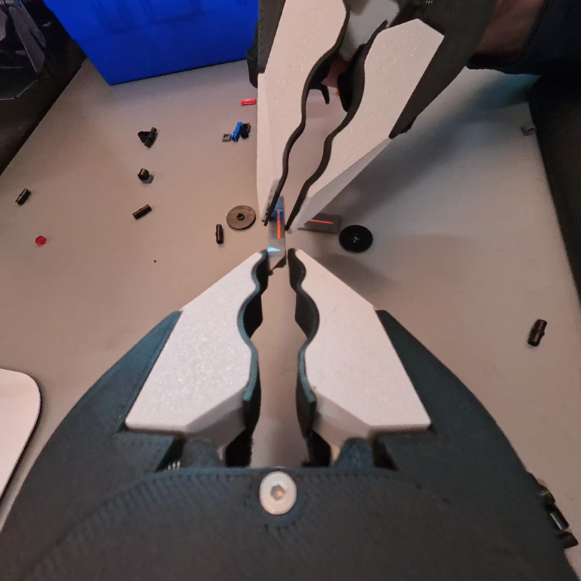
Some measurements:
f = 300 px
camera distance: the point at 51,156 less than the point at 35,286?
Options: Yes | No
No

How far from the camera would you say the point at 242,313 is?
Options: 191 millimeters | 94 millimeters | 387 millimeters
94 millimeters

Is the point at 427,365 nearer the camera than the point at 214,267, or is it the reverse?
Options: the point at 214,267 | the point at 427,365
the point at 427,365

